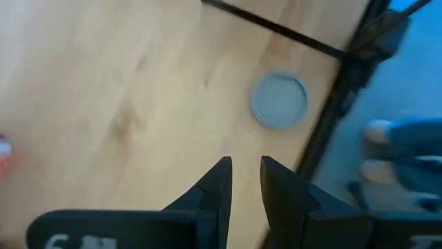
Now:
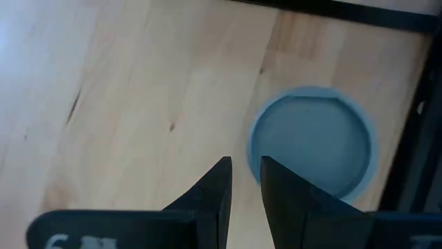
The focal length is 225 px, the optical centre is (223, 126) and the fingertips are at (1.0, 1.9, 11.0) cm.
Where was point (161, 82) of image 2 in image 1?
[201, 58]
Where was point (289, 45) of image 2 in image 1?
[276, 51]
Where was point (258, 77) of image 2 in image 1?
[258, 65]
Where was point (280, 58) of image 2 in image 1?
[270, 57]
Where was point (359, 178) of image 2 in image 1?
[299, 115]
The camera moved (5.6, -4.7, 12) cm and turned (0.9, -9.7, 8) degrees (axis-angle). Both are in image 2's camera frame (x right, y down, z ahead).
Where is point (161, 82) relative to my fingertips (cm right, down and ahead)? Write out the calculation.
In image 1: (201, 58)
Lens distortion: small
Corrected for the turn = (201, 58) rotated by (-0.9, 9.7, -8) degrees = (230, 63)
Disparity in x = 230 - 161 = 69 px
Pixels from centre = 230 - 223 = 7 px
Depth = (focal length × move right - pixels from centre × move ahead) / disparity = (225 × 5.6 - 7 × 12) / 69 = (1260 - 84) / 69 = 1176 / 69 = 17.0 cm
Right of the camera = (x - centre x) × depth / focal length = (161 - 223) × 17.0 / 225 = -4.7 cm
Down from the camera = (y - centre y) × depth / focal length = (82 - 126) × 17.0 / 225 = -3.3 cm
From the fingertips = (right, down, depth) - fingertips = (-4.7, -3.3, 17.0) - (1.0, 1.9, 11.0) = (-5.7, -5.2, 6.0) cm
Between the fingers? no
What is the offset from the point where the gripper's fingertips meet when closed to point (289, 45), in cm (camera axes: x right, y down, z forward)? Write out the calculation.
In image 1: (276, 51)
Lens distortion: small
Corrected for the turn = (276, 51) rotated by (-0.9, 9.7, -8) degrees = (306, 41)
Disparity in x = 306 - 289 = 17 px
Pixels from centre = 306 - 223 = 83 px
Depth = (focal length × move right - pixels from centre × move ahead) / disparity = (225 × 5.6 - 83 × 12) / 17 = (1260 - 996) / 17 = 264 / 17 = 15.5 cm
Right of the camera = (x - centre x) × depth / focal length = (289 - 223) × 15.5 / 225 = 4.5 cm
Down from the camera = (y - centre y) × depth / focal length = (45 - 126) × 15.5 / 225 = -5.6 cm
From the fingertips = (right, down, depth) - fingertips = (4.5, -5.6, 15.5) - (1.0, 1.9, 11.0) = (3.5, -7.5, 4.5) cm
Between the fingers? no
